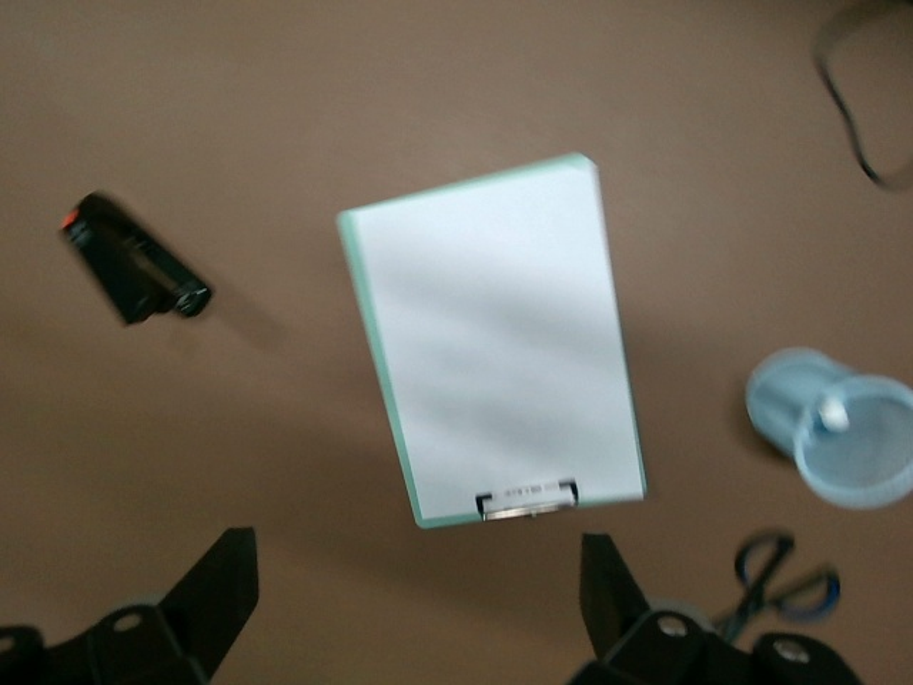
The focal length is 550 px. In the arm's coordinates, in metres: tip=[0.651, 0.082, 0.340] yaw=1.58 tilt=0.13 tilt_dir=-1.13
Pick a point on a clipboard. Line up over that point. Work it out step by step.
Clipboard: at (494, 336)
Going straight down, the gripper lands at: (489, 347)
Gap right in the picture ~ 0.004 m
Gap up in the picture ~ 0.010 m
Picture right, in the arm's axes = (cos(yaw), sin(yaw)) = (cos(1.58), sin(1.58)) = (-0.009, 1.000)
Picture up, in the arm's axes = (-sin(yaw), cos(yaw)) = (-1.000, -0.009)
Move = gap right * picture right + gap up * picture up = 0.004 * (-0.009, 1.000) + 0.010 * (-1.000, -0.009) = (-0.010, 0.004) m
Target = tip + move = (0.651, 0.082) + (-0.010, 0.004) = (0.641, 0.086) m
Distance to move = sqrt((-0.010)**2 + 0.004**2) = 0.011 m
Lined up before moving (within 0.02 m)? 0.011 < 0.02, so yes
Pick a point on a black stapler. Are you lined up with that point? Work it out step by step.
Black stapler: at (136, 256)
Going straight down, the gripper lands at: (489, 347)
Gap right in the picture ~ -0.306 m
Gap up in the picture ~ 0.085 m
Picture right, in the arm's axes = (cos(yaw), sin(yaw)) = (cos(1.58), sin(1.58)) = (-0.009, 1.000)
Picture up, in the arm's axes = (-sin(yaw), cos(yaw)) = (-1.000, -0.009)
Move = gap right * picture right + gap up * picture up = -0.306 * (-0.009, 1.000) + 0.085 * (-1.000, -0.009) = (-0.082, -0.307) m
Target = tip + move = (0.651, 0.082) + (-0.082, -0.307) = (0.569, -0.225) m
Distance to move = sqrt((-0.082)**2 + (-0.307)**2) = 0.318 m
Lined up (within 0.02 m)? 0.318 >= 0.02, so no
